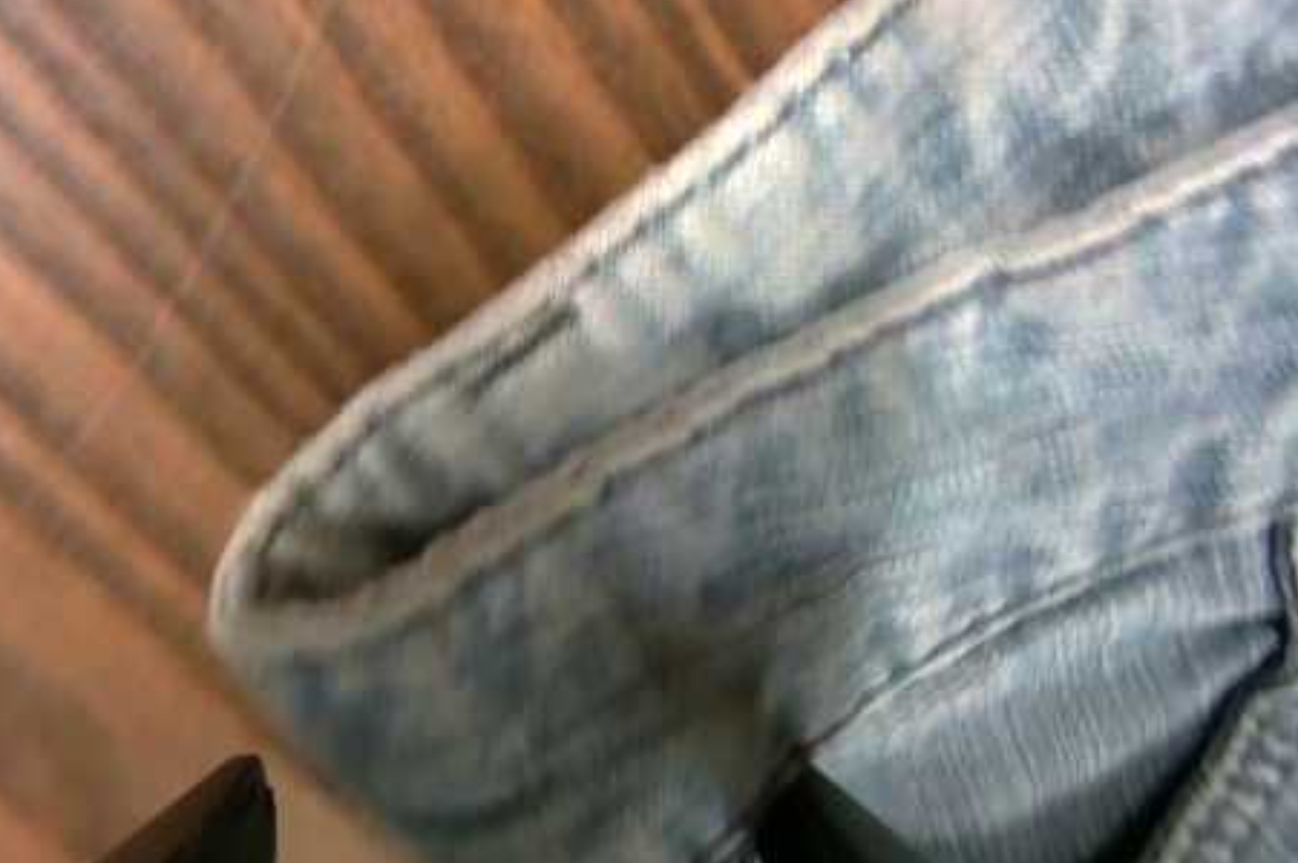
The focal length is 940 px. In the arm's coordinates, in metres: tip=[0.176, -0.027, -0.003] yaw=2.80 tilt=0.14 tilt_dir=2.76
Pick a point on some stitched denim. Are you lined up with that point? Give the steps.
Stitched denim: pixel (847, 490)
Where the gripper would land: (512, 784)
Offset right in the image ≈ 0.032 m
Offset up in the image ≈ 0.033 m
Image right, in the arm's axes = (cos(yaw), sin(yaw)) = (cos(2.80), sin(2.80)) = (-0.942, 0.335)
Image up, in the arm's axes = (-sin(yaw), cos(yaw)) = (-0.335, -0.942)
Move = offset right · image right + offset up · image up = 0.032 · (-0.942, 0.335) + 0.033 · (-0.335, -0.942) = (-0.041, -0.020) m
New position = tip + move = (0.176, -0.027) + (-0.041, -0.020) = (0.135, -0.047) m
Distance to move = √((-0.041)² + (-0.020)²) = 0.046 m
Lined up (within 0.02 m)? 0.046 ≥ 0.02, so no
